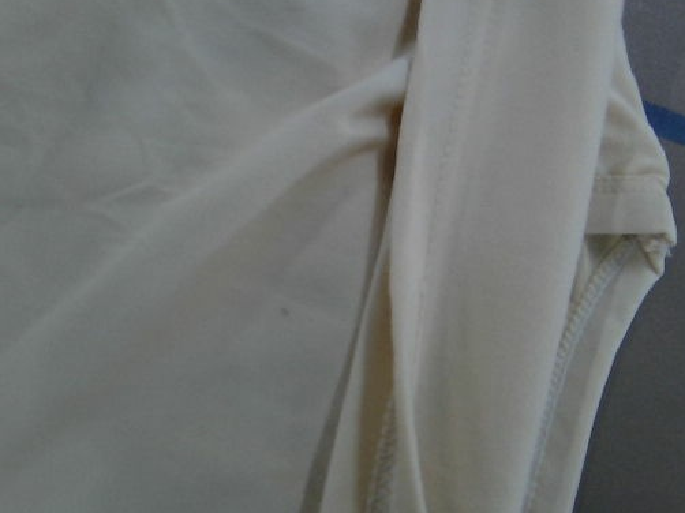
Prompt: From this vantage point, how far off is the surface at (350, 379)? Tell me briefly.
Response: About 7 inches.

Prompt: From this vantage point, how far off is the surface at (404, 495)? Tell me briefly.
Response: About 6 inches.

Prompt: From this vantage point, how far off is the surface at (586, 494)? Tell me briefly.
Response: About 7 inches.

